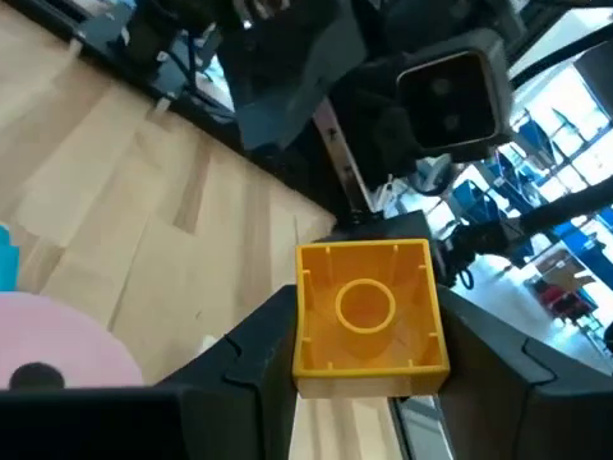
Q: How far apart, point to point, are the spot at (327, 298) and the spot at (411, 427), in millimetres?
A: 375 millimetres
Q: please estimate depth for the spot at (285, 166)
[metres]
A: 0.616 metres
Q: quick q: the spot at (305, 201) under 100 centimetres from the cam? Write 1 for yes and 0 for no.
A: 1
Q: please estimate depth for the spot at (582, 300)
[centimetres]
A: 384.0 centimetres
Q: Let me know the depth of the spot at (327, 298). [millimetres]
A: 98 millimetres
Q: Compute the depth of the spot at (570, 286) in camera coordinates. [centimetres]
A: 393.7 centimetres
